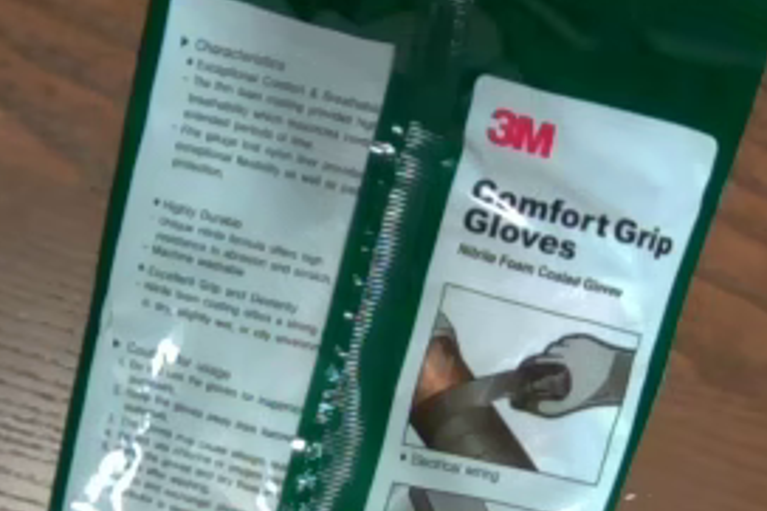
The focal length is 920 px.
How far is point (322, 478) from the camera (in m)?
0.215
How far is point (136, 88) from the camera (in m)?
0.204
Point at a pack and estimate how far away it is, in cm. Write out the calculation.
Location: (449, 69)
Edges: (95, 308), (635, 439)
Size in pixels = √((635 − 95)² + (439 − 308)²) = 556 px
True size ≈ 13.3 cm
Distance from the camera = focal length × true size / size in pixels = 920 × 13.3 / 556 = 22.0 cm
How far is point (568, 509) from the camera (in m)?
0.226
